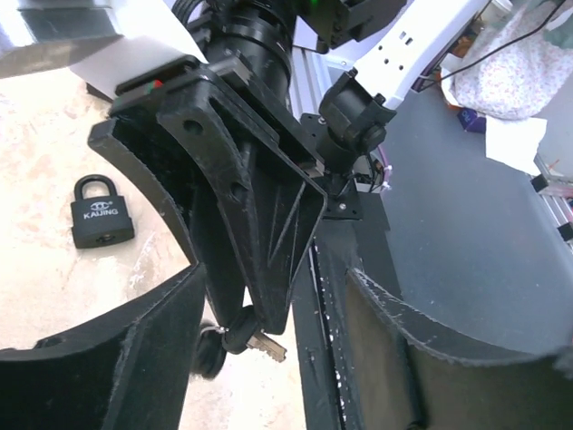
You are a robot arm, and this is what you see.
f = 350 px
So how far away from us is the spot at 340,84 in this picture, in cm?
Somewhere near 42.5 cm.
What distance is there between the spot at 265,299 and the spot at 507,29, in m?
My estimate is 0.746 m.
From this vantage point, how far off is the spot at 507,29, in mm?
Somewhere near 648 mm.
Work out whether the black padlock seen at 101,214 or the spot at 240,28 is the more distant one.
The black padlock seen at 101,214 sits farther back.
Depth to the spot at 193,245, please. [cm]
17.9 cm or so.
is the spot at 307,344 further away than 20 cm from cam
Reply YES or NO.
YES
